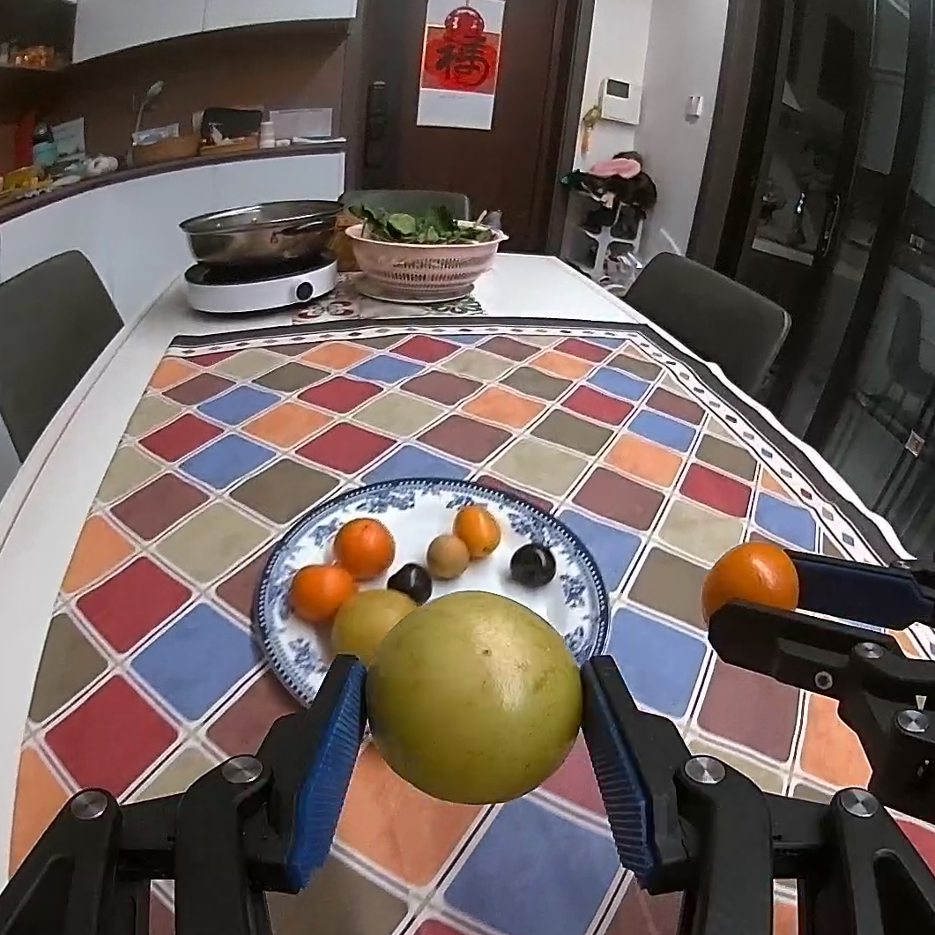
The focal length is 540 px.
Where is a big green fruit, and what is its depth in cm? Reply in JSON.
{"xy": [475, 696], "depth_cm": 9.4}
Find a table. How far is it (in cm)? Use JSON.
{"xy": [39, 496], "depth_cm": 38.1}
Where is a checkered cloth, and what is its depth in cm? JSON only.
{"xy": [391, 426], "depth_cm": 50.2}
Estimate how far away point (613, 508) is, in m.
0.43
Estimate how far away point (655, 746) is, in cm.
8.4
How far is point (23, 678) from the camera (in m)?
0.25
